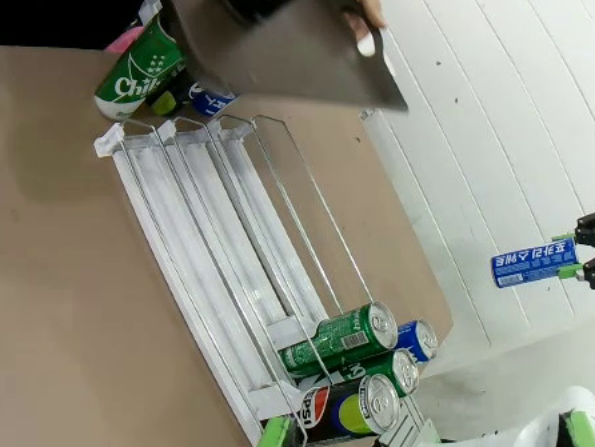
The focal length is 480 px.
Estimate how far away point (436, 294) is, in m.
1.03
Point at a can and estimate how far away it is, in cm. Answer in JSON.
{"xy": [362, 334], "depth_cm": 47.3}
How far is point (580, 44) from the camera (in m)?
1.49
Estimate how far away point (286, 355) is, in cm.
52.6
